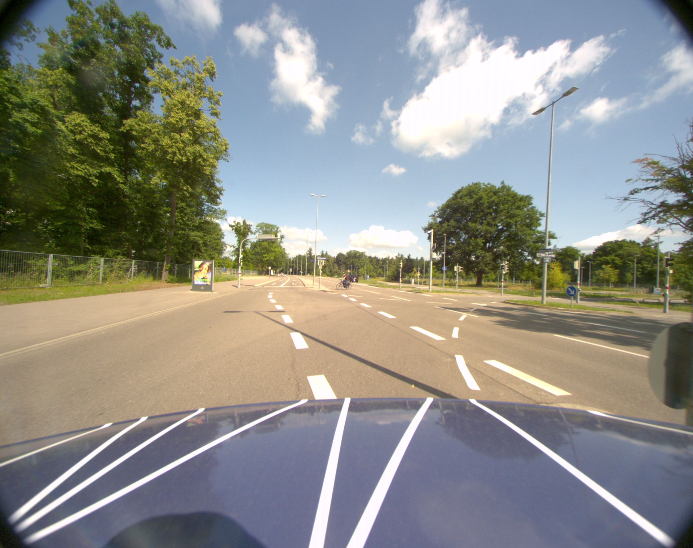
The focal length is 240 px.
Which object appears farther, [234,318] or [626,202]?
[626,202]

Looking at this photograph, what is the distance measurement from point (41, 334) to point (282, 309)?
7100mm

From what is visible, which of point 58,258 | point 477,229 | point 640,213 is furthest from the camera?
point 477,229

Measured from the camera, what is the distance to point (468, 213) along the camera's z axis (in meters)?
44.6

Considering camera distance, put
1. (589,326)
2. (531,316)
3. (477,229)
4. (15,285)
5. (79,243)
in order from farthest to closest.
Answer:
(477,229), (79,243), (15,285), (531,316), (589,326)

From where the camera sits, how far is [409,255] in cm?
5759

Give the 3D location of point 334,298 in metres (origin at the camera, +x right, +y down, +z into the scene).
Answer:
(-0.97, 1.50, 17.12)

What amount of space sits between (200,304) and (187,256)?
84.3 ft

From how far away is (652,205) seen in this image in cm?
2053

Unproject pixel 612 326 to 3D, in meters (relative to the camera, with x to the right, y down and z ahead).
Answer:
(9.75, 1.83, 8.96)

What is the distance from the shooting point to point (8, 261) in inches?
610

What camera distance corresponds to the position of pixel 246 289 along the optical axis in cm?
2547

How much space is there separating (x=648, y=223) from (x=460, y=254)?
2170 centimetres

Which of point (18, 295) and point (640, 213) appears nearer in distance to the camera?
point (18, 295)

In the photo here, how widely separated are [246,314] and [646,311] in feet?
76.5

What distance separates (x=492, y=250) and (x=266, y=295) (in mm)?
42717

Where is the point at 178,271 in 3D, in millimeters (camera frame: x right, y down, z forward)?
(-21181, -577, 30452)

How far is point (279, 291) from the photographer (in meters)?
23.2

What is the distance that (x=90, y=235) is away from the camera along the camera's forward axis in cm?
1968

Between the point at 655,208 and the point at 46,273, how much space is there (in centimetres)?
4695

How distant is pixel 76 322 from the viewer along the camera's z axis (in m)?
7.56

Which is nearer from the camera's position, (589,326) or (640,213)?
(589,326)

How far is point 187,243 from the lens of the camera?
36552 mm
